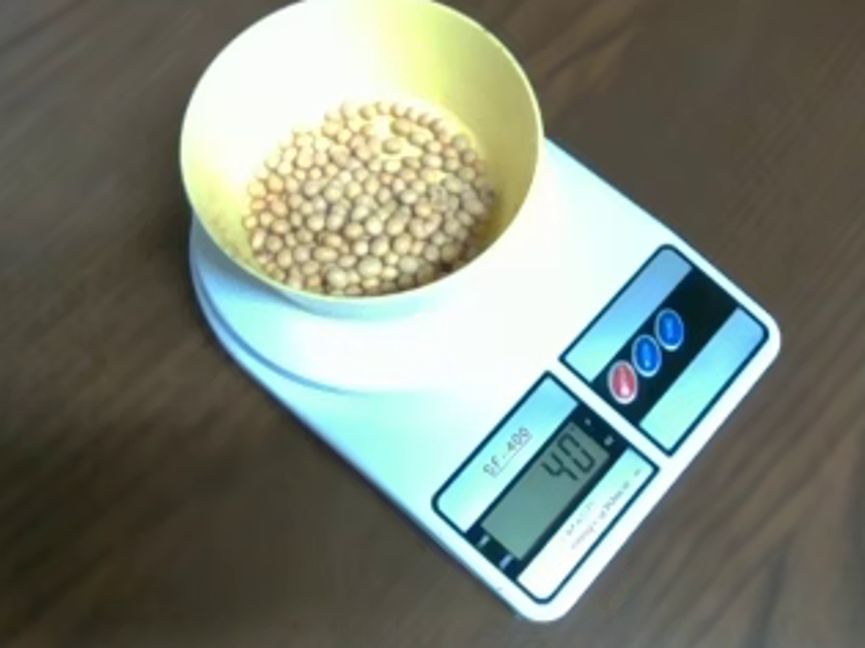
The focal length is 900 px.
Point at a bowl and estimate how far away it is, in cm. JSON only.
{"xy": [352, 45], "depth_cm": 32.5}
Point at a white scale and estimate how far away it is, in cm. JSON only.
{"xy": [523, 407], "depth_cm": 32.9}
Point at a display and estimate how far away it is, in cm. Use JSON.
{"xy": [553, 481], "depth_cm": 32.4}
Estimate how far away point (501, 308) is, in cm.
33.6
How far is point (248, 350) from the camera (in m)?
0.330
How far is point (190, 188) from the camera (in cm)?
28.5
